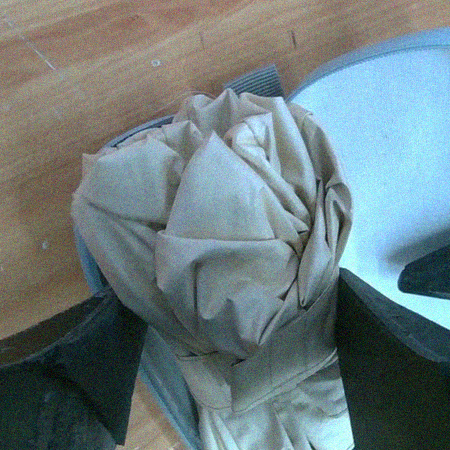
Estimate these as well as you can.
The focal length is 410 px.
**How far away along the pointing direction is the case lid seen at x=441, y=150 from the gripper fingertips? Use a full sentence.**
The axial distance from the jaws to the case lid seen at x=441, y=150 is 0.032 m.

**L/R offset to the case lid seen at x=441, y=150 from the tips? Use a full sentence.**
The side offset from the fingertips to the case lid seen at x=441, y=150 works out to 0.071 m to the right.

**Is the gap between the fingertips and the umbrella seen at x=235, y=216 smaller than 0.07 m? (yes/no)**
yes

